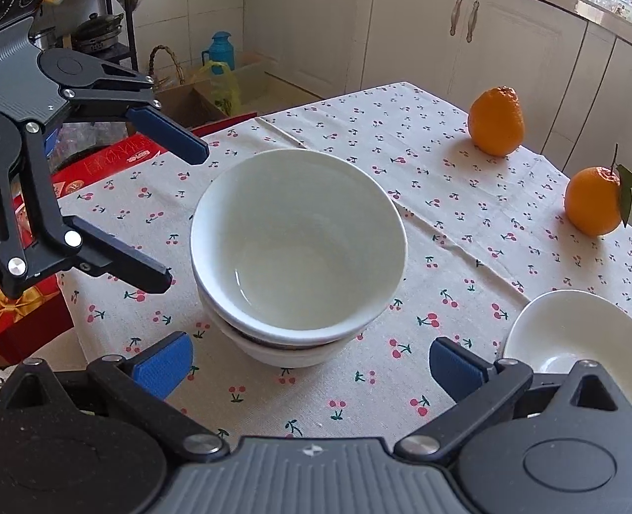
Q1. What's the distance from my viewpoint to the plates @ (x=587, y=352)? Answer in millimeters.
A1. 234

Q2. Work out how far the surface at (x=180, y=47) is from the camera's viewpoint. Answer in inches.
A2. 61

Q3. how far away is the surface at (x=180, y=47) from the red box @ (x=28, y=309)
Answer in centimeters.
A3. 164

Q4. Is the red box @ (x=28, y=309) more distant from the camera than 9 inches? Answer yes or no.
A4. yes

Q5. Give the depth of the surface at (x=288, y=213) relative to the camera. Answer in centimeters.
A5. 22

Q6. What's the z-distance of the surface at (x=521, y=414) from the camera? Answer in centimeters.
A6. 8

